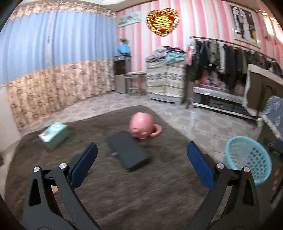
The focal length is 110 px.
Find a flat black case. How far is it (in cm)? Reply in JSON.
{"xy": [128, 152], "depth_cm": 28.7}
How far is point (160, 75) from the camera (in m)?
1.972
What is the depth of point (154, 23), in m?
1.967
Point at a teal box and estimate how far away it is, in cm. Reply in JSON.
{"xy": [54, 134], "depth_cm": 28.8}
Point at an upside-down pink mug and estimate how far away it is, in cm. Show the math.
Location: (141, 126)
Edge pixels: (141, 112), (147, 137)
Span in pixels = √((147 - 141)² + (137 - 112)²) = 26 px
Physical span ≈ 8.8 cm
Distance from the camera = focal length · physical span / span in pixels = 110 · 8.8 / 26 = 37.2 cm
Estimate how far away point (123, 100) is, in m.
2.330
